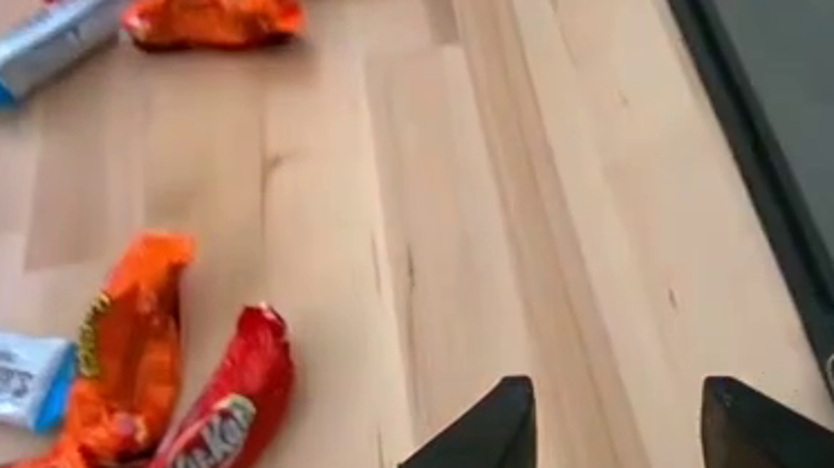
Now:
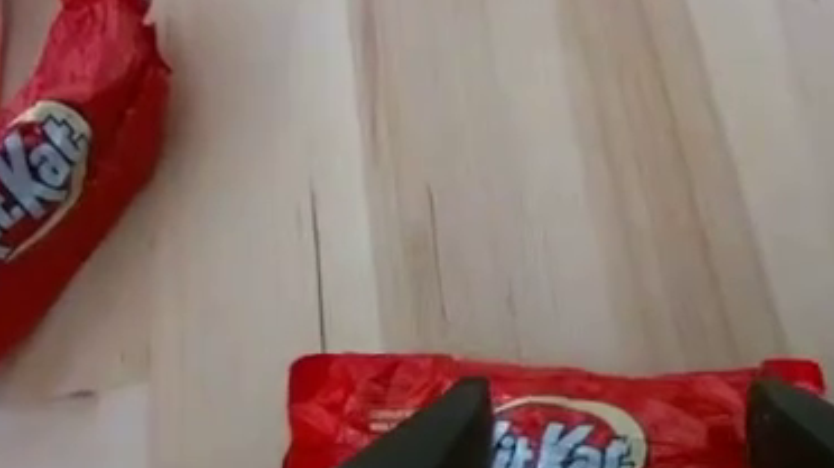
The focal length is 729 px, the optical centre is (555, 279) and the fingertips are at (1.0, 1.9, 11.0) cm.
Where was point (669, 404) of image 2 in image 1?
out of view
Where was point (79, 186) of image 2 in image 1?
[243, 443]
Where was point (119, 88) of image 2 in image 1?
[270, 382]
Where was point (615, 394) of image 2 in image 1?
out of view
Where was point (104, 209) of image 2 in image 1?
[250, 453]
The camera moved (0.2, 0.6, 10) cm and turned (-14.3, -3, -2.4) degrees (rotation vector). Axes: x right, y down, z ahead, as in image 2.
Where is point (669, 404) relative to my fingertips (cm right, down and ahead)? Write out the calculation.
Match in image 1: out of view, so can't triangulate
Estimated depth ≈ 11.6 cm
Right of the camera = (x − centre x) × depth / focal length = (669 − 555) × 11.6 / 729 = 1.8 cm
Down from the camera = (y − centre y) × depth / focal length = (404 − 279) × 11.6 / 729 = 2.0 cm
From the fingertips = (right, down, depth) − fingertips = (1.8, 2.0, 11.6) − (1.0, 1.9, 11.0) = (0.8, 0.1, 0.6) cm
Between the fingers? maybe
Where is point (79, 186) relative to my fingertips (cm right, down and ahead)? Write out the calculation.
Match in image 1: (243, 443)
Lens distortion: small
Corrected for the turn = (243, 443) rotated by (14.3, 3, 2.4) degrees = (291, 245)
Parallax in x = 291 − 79 = 212 px
Pixels from centre = 291 − 555 = -264 px
Depth = (focal length × move right − pixels from centre × move ahead) / parallax = (729 × 0.2 − (-264) × 10) / 212 = (145.8 − (-2640)) / 212 = 2785.8 / 212 = 13.1 cm
Right of the camera = (x − centre x) × depth / focal length = (79 − 555) × 13.1 / 729 = -8.6 cm
Down from the camera = (y − centre y) × depth / focal length = (186 − 279) × 13.1 / 729 = -1.7 cm
From the fingertips = (right, down, depth) − fingertips = (-8.6, -1.7, 13.1) − (1.0, 1.9, 11.0) = (-9.6, -3.6, 2.1) cm
Between the fingers? no
